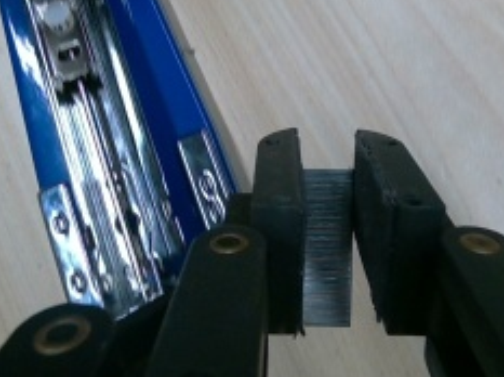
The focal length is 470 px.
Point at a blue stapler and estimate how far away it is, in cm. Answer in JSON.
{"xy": [135, 172], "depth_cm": 13.6}
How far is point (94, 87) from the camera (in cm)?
13.6
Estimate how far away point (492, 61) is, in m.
0.160
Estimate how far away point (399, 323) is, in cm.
7.7
